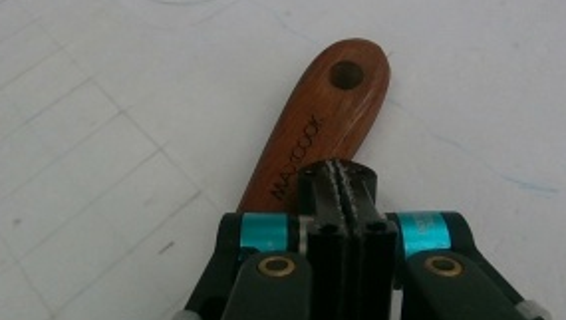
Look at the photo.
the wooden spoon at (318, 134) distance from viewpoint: 10 cm
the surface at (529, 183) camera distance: 11 cm
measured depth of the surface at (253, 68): 13 cm
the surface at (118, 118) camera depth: 13 cm
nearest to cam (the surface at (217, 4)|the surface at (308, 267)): The surface at (308, 267)
